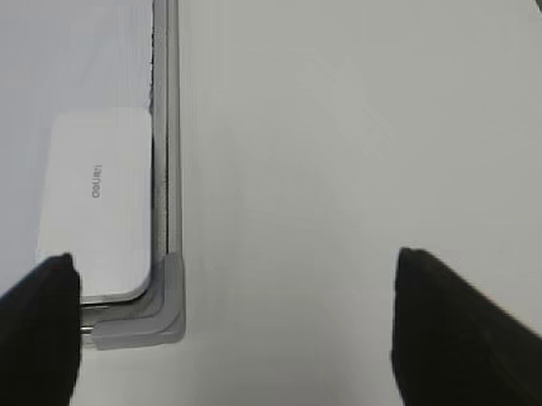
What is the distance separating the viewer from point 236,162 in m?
0.417

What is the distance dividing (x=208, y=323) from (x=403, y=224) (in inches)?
5.38

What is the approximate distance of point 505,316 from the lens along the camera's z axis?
0.322ft

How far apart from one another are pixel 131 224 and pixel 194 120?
0.119 meters

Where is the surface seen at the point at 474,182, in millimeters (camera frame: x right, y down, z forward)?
(133, -14, 416)

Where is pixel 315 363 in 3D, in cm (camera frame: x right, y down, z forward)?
(2.4, 8.6, 34.3)

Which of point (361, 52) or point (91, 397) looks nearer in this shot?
point (91, 397)

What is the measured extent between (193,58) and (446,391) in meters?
0.407

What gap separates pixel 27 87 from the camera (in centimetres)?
43.2

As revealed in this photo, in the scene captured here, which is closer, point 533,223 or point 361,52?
point 533,223

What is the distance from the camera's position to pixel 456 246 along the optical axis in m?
0.389

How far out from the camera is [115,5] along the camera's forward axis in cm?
48.4

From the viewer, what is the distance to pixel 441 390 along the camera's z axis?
10.3cm

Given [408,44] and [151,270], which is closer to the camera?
[151,270]

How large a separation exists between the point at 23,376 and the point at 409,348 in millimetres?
65

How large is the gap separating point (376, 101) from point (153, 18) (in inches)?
7.28

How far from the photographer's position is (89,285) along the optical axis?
0.324m

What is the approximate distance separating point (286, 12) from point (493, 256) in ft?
0.841

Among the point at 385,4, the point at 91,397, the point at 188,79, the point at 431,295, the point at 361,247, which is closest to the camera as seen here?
the point at 431,295

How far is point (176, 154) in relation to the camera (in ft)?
1.343

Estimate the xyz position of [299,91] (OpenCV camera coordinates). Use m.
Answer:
(0.021, -0.083, 0.458)

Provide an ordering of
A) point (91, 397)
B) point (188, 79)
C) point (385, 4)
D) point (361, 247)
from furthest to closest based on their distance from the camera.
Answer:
point (385, 4)
point (188, 79)
point (361, 247)
point (91, 397)

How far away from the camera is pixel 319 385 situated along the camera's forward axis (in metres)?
0.336
